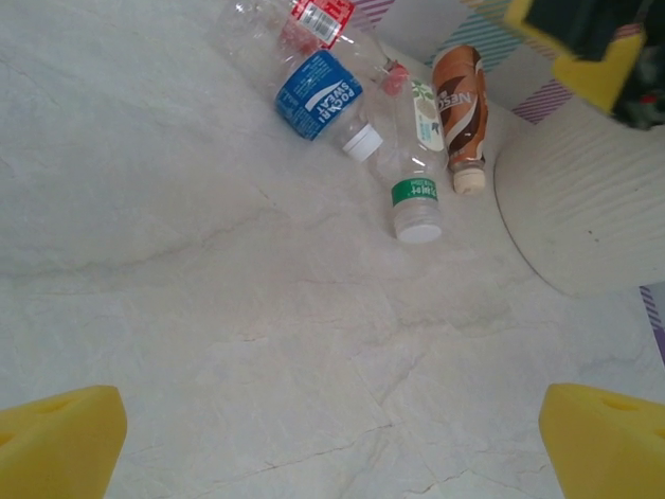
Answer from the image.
Q1. What's the distance from my viewpoint to the spot at pixel (25, 482) in meters? A rough figure will do.
A1. About 0.06 metres from the camera.

Q2. what depth is the spot at pixel (362, 421) at
Give it in meters. A rough figure will do.
A2. 0.30 metres from the camera.

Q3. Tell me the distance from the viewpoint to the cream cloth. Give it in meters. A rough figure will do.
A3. I'd need a view that shows the cream cloth, and this one doesn't.

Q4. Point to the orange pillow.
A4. No orange pillow in view, so I can't say.

Q5. Range to the blue-labelled bottle in meters? A rough figure will do.
A5. Around 0.32 metres.

